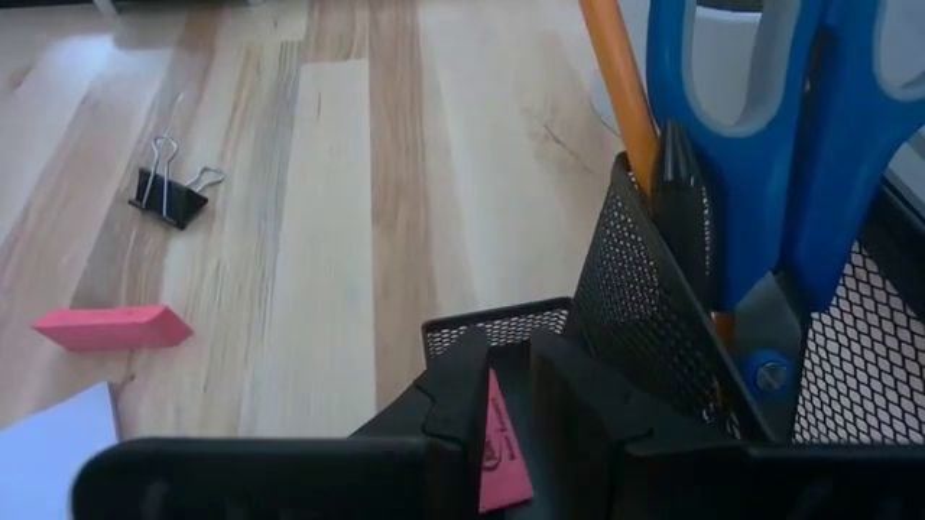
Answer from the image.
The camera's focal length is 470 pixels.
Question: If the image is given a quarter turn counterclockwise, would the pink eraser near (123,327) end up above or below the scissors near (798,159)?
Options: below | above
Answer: below

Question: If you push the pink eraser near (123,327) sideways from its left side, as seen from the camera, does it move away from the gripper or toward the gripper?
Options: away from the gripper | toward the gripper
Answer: toward the gripper

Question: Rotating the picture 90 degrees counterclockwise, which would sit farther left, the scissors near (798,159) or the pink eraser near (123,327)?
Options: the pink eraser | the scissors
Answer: the scissors

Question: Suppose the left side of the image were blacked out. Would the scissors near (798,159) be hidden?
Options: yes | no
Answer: no

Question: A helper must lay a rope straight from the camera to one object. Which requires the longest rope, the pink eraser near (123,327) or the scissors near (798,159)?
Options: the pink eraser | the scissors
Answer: the pink eraser

